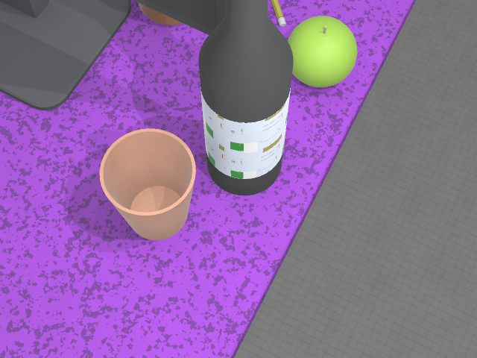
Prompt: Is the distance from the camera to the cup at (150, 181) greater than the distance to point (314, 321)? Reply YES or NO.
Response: NO

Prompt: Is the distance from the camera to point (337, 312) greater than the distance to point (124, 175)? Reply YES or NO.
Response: YES

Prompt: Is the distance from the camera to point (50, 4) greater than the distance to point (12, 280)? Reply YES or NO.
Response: YES

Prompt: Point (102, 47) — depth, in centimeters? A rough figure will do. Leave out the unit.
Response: 85

